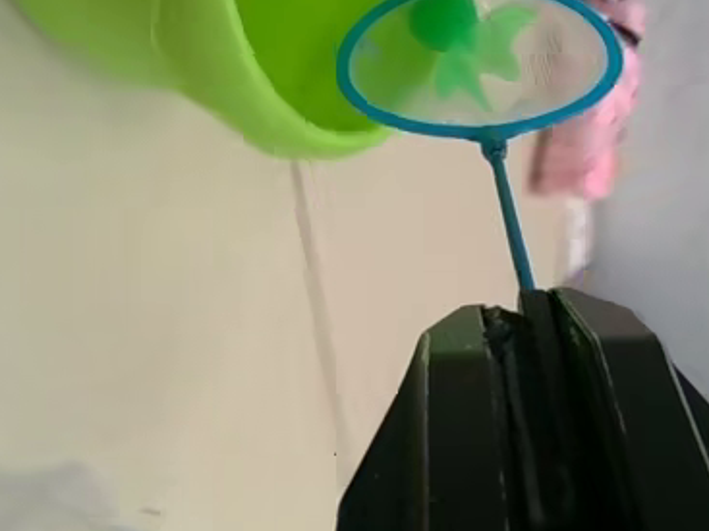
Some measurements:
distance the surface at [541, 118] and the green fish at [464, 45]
roughly 3.4cm
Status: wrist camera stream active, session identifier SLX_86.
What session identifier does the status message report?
SLX_86
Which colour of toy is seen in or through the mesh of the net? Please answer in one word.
Green
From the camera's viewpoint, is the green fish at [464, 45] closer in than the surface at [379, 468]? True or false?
false
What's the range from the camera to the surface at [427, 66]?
roughly 19.9cm
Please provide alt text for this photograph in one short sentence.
A dark gripper holds a small round net above a pale surface.
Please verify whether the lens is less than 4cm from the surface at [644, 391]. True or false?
false
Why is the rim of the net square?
It is not square; it is rounded.
